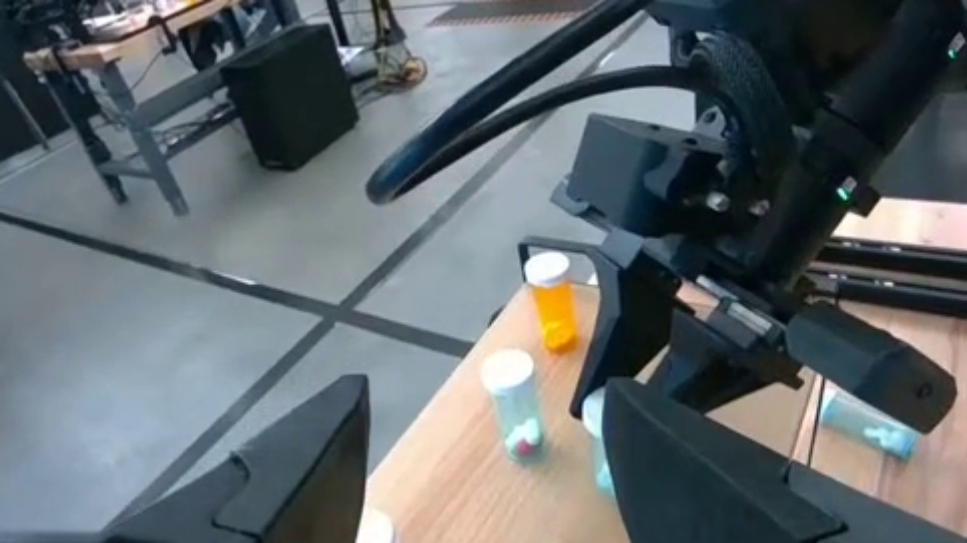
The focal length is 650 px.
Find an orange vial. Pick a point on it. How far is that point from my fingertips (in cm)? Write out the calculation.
Where the fingertips would meet: pixel (499, 409), depth ~ 11.0 cm
Orange vial: pixel (548, 263), depth ~ 38.8 cm
Forward = object depth - fingertip depth = 38.8 - 11.0 = 27.8 cm
Right of the fingertips ~ 5.5 cm
Down from the fingertips ~ -3.8 cm
Total distance = sqrt(forward**2 + right**2 + down**2) = sqrt(27.8**2 + 5.5**2 + (-3.8)**2) = 28.6 cm
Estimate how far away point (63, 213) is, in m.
3.70
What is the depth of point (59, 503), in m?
1.82
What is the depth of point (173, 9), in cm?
318.4
